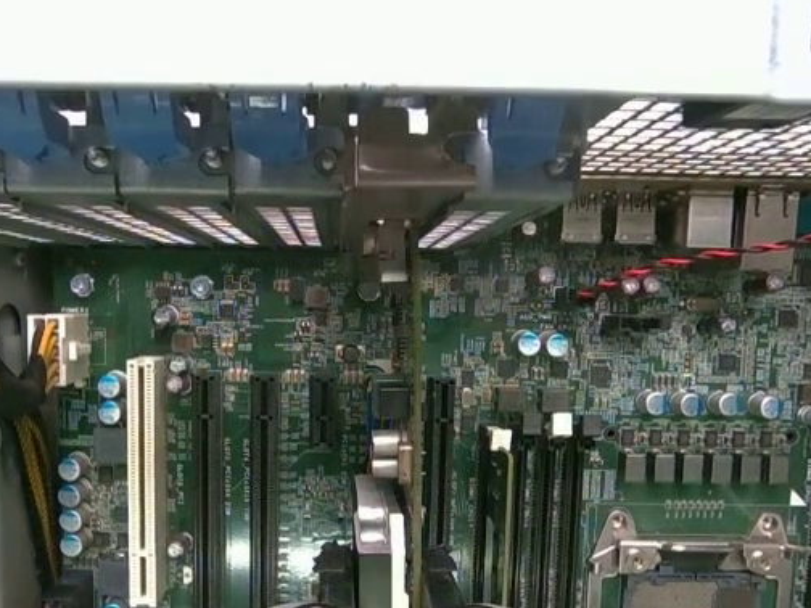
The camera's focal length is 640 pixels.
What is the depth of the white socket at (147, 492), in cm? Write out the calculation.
True size: about 8.7 cm
Edges: (147, 356), (147, 607)
Size in pixels = 607 - 356 = 251 px
Distance = focal length * true size / size in pixels = 640 * 8.7 / 251 = 22.2 cm
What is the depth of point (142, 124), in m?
0.100
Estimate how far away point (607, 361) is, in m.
0.226
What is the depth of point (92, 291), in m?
0.222
